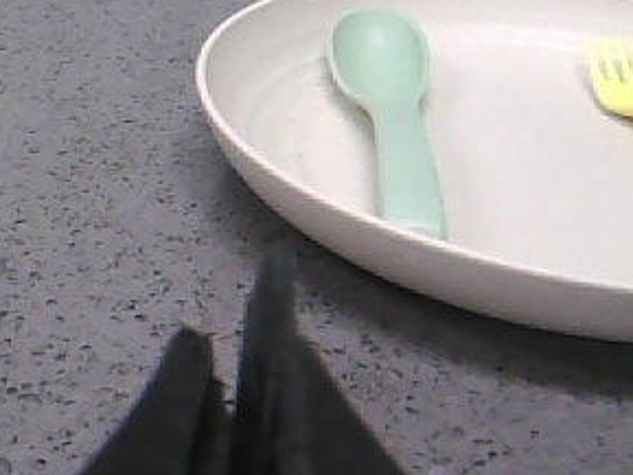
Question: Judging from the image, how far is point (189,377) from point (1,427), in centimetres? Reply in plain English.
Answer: Approximately 13.0 centimetres.

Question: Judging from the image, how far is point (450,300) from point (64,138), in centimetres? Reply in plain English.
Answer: Approximately 14.4 centimetres.

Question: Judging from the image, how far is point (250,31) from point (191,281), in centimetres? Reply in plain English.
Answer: Approximately 12.0 centimetres.

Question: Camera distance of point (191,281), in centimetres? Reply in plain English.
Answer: 27.3 centimetres or so.

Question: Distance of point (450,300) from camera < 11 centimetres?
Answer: no

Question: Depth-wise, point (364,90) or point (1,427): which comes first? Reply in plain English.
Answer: Pretty sure it's point (1,427).

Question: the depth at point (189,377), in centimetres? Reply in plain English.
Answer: That's 10.4 centimetres.

